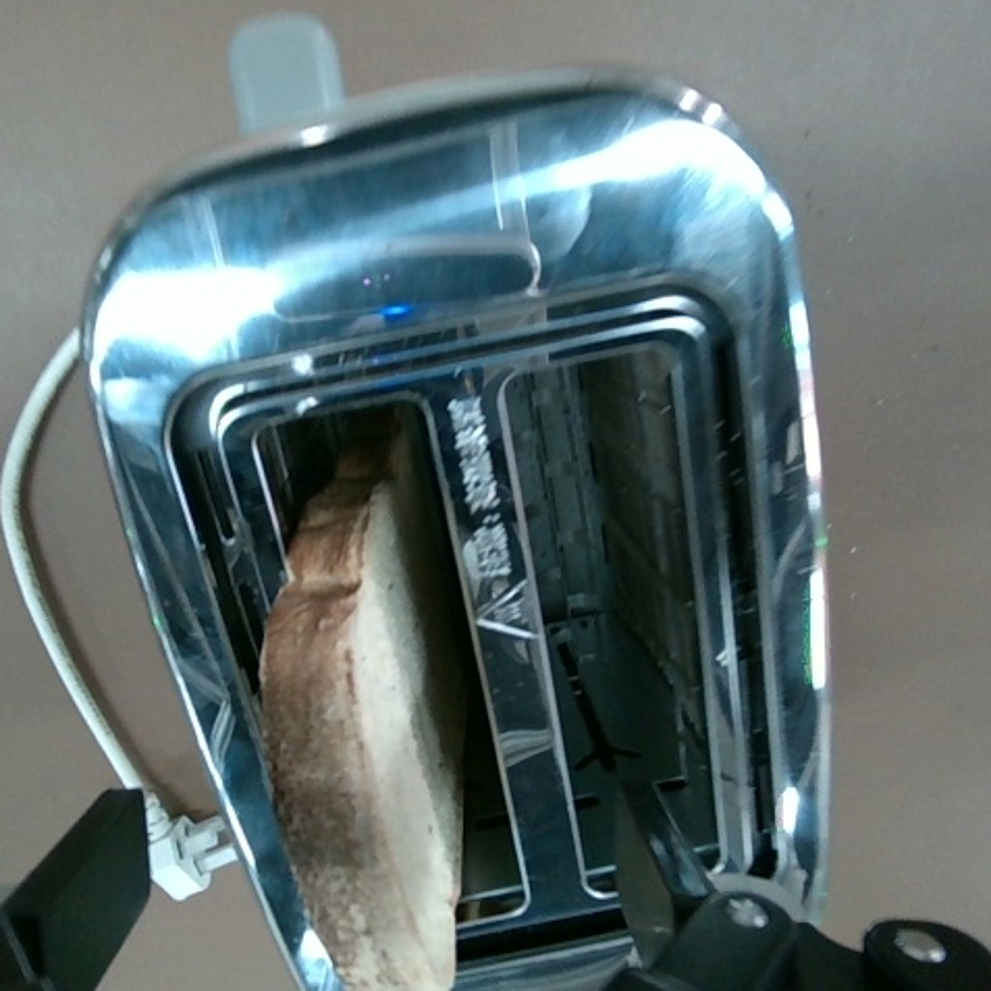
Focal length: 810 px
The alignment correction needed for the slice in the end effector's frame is 4 millimetres to the left and 34 millimetres up.
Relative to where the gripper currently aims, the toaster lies 30 millimetres to the right and 108 millimetres up.
